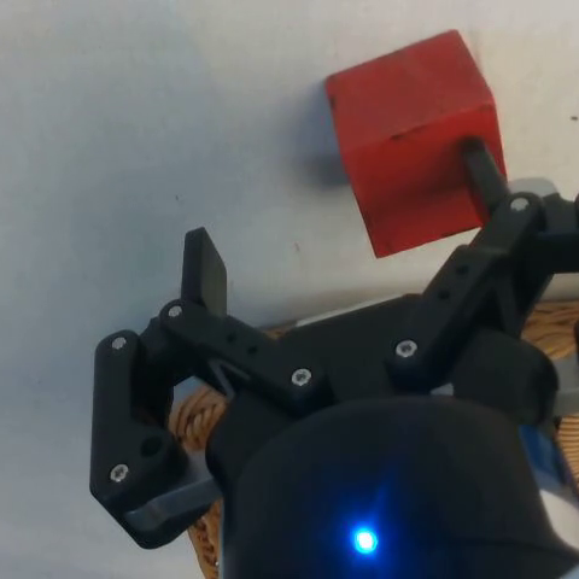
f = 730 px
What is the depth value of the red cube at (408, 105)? 9in
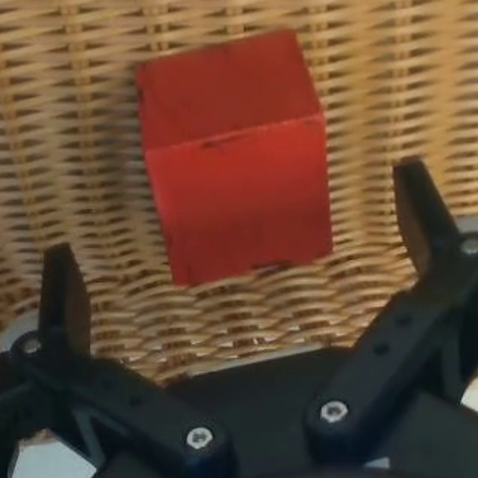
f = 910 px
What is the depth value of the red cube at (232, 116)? 10in
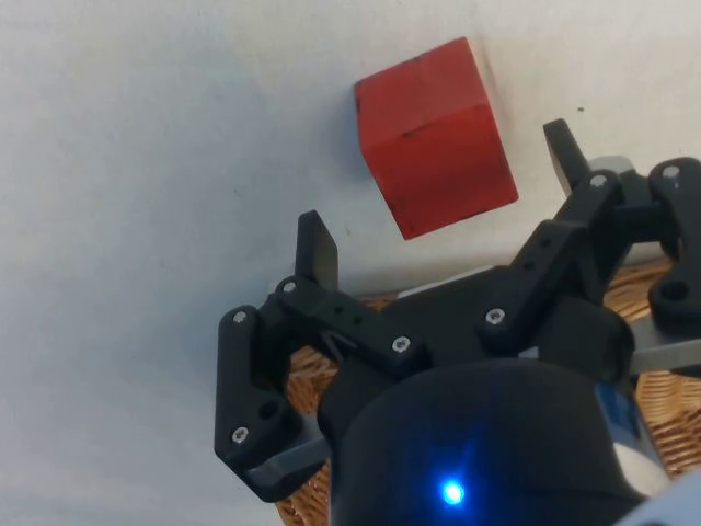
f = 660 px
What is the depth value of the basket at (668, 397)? 16in
